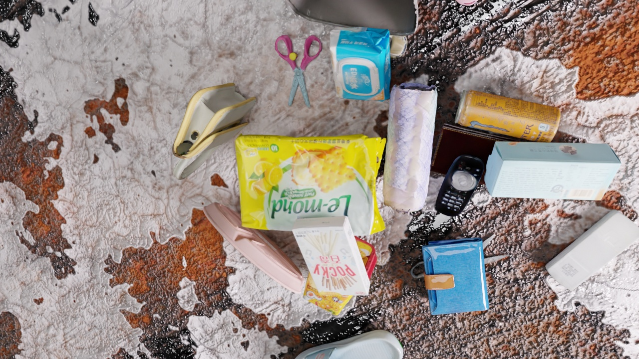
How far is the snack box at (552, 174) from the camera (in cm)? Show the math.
Edge pixels: (485, 164), (619, 167)
Physical size parallel to the image plane ≈ 20.4 cm
Apparent size = √((619 - 485)² + (167 - 164)²) = 134 px
Focal length ≈ 460 px
Distance = focal length × physical size / apparent size = 460 × 20.4 / 134 = 70.0 cm
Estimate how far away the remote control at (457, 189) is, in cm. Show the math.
Edge pixels: (473, 156), (445, 215)
Physical size parallel to the image plane ≈ 11.0 cm
Apparent size = √((473 - 445)² + (215 - 156)²) = 65 px
Distance = focal length × physical size / apparent size = 460 × 11.0 / 65 = 77.8 cm
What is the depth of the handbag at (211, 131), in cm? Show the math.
Edge pixels: (173, 171), (256, 99)
Physical size parallel to the image plane ≈ 19.4 cm
Apparent size = √((256 - 173)² + (171 - 99)²) = 110 px
Distance = focal length × physical size / apparent size = 460 × 19.4 / 110 = 81.1 cm
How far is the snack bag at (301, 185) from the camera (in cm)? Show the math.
Edge pixels: (239, 185), (376, 185)
Physical size parallel to the image plane ≈ 21.8 cm
Apparent size = 376 - 239 = 137 px
Distance = focal length × physical size / apparent size = 460 × 21.8 / 137 = 73.2 cm
